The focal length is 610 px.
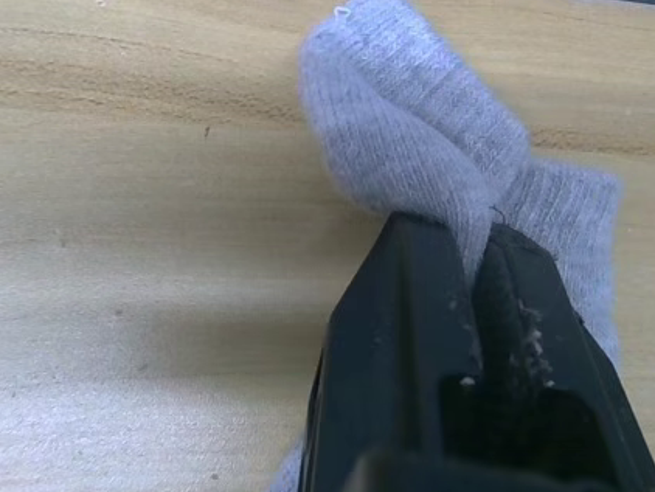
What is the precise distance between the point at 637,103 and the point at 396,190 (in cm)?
6.9

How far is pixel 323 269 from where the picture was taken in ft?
0.353

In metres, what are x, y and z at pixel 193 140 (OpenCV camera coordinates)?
(-0.024, -0.019, 0.112)

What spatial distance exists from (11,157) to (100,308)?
1.23 inches

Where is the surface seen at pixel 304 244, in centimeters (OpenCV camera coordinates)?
(-0.4, 0.0, 10.8)

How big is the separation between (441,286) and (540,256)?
0.019m

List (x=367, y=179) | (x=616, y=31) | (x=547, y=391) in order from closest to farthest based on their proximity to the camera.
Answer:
(x=547, y=391) < (x=367, y=179) < (x=616, y=31)

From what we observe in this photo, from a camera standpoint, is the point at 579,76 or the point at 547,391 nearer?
the point at 547,391

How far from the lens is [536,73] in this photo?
0.399 feet

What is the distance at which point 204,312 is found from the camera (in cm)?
10.6

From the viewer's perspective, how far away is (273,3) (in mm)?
110

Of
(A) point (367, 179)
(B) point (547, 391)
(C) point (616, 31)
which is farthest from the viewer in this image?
(C) point (616, 31)

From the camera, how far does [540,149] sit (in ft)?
0.376

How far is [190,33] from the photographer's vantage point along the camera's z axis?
11.3 cm

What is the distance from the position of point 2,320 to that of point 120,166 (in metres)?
0.031

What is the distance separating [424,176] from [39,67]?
0.074 meters

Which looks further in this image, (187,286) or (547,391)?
(187,286)

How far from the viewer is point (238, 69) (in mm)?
113

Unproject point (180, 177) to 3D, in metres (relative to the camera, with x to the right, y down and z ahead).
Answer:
(-0.026, -0.012, 0.110)

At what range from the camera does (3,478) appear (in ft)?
0.328

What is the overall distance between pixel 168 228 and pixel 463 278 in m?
0.057

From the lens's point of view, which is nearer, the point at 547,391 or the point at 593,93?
the point at 547,391

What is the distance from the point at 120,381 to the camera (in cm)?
10.3
